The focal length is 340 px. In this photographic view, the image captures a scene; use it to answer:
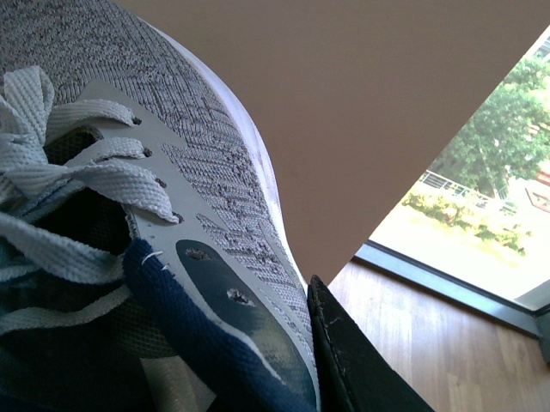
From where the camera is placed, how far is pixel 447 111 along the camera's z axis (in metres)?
0.452

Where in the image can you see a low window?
(481, 215)

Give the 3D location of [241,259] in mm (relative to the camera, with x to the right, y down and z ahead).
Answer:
(-8, 11, 77)

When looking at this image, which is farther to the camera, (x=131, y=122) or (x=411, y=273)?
(x=411, y=273)

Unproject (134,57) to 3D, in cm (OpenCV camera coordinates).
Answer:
(-4.7, -5.2, 11.4)

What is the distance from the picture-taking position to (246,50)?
18.16 inches

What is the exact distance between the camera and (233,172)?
0.330 ft

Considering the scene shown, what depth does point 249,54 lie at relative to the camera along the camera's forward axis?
18.28 inches

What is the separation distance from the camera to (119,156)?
0.271ft

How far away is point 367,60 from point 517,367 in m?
1.155

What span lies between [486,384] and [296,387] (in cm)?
122.0

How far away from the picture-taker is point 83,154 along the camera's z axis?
0.267 feet

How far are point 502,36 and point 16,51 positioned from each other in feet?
1.505

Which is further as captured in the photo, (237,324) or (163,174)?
(163,174)

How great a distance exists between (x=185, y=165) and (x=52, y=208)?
3.3 centimetres

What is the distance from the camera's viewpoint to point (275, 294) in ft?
0.251

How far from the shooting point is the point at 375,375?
6.3 centimetres

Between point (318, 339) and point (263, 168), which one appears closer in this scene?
point (318, 339)
